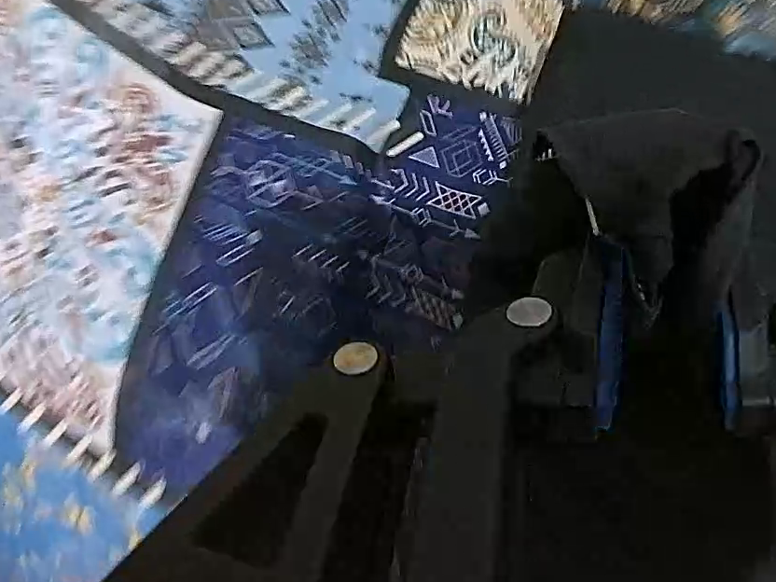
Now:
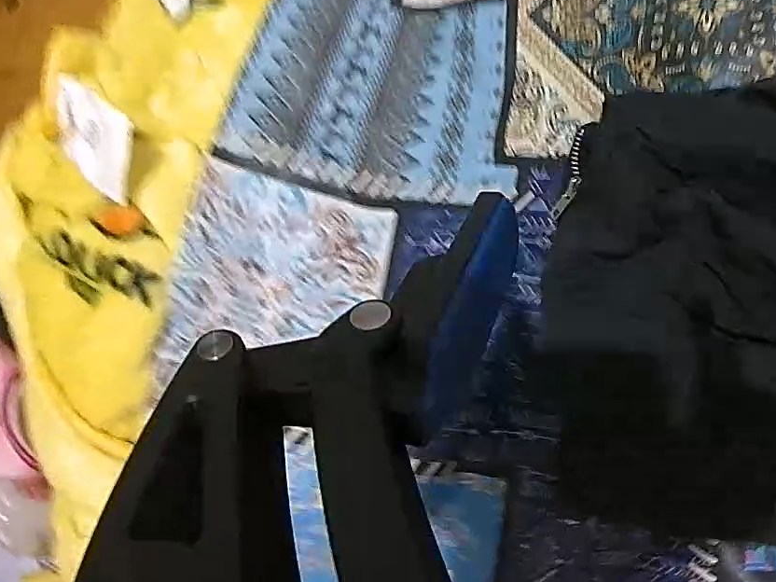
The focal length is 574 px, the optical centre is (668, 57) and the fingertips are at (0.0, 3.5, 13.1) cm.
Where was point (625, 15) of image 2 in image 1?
out of view
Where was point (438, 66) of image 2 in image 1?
out of view
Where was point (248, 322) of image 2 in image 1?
[9, 230]
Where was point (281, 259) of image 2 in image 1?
[54, 144]
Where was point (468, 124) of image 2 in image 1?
[356, 5]
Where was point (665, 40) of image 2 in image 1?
out of view
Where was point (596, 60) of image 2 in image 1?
out of view
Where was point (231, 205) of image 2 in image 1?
[11, 47]
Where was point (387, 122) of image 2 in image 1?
out of view
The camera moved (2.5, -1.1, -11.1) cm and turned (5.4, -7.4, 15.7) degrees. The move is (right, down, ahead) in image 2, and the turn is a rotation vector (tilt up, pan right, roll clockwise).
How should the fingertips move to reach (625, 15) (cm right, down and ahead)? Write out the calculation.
Same point in image 1: out of view, so can't triangulate
Estimated depth ≈ 33.3 cm
Right of the camera = (x - centre x) × depth / focal length = (625 - 668) × 33.3 / 574 = -2.5 cm
Down from the camera = (y - centre y) × depth / focal length = (15 - 57) × 33.3 / 574 = -2.4 cm
Offset = (right, down, depth) - fingertips = (-2.5, -2.4, 33.3) - (0.0, 3.5, 13.1) = (-2.5, -5.9, 20.2) cm
Between the fingers? no
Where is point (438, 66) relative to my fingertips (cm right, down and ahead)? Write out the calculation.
Same point in image 1: out of view, so can't triangulate
Estimated depth ≈ 33.7 cm
Right of the camera ≈ -14.3 cm
Down from the camera ≈ 0.6 cm
Offset = (right, down, depth) - fingertips = (-14.3, 0.6, 33.7) - (0.0, 3.5, 13.1) = (-14.3, -2.9, 20.6) cm
Between the fingers? no
